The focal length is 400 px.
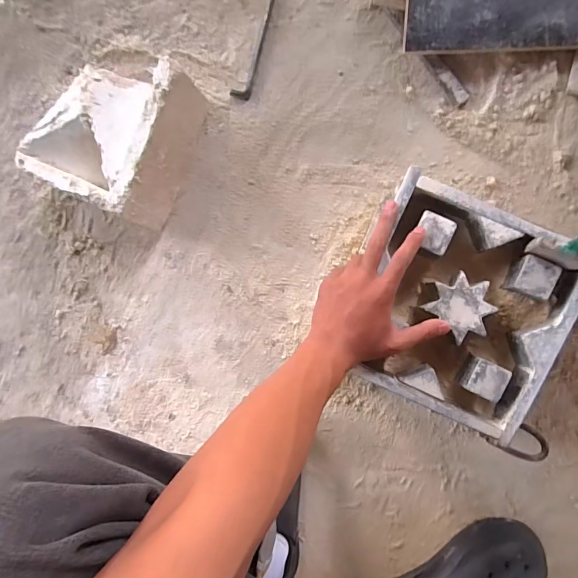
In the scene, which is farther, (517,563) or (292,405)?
(517,563)

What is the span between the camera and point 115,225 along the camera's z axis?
638mm

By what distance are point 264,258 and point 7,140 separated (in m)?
0.445

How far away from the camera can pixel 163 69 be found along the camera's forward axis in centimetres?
52.2

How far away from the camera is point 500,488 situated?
1.726ft

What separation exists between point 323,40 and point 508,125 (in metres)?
0.276

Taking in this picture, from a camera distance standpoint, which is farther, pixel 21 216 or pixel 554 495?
pixel 21 216

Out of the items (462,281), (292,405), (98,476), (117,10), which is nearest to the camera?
(98,476)

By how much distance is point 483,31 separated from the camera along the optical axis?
1.705ft

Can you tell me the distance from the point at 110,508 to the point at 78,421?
0.500 m

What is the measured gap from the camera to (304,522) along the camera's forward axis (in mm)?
561

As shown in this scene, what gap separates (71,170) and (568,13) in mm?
664

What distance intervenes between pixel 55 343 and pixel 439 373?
0.578 metres

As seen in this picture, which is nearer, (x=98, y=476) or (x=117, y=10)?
(x=98, y=476)

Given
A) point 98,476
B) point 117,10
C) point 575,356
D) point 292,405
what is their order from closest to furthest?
point 98,476
point 292,405
point 575,356
point 117,10

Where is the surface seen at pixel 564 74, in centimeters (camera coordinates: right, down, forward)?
(36.2, -27.5, 53.0)

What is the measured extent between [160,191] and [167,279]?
0.407 ft

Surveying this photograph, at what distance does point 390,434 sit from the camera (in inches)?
21.88

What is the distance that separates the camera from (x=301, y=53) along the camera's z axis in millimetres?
586

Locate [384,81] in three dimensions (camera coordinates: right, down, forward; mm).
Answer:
(135, -279, 572)

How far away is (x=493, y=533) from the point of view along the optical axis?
49.1cm

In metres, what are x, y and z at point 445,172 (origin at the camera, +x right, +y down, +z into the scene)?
(0.219, -0.157, 0.558)

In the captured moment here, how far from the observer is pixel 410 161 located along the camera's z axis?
0.566 meters
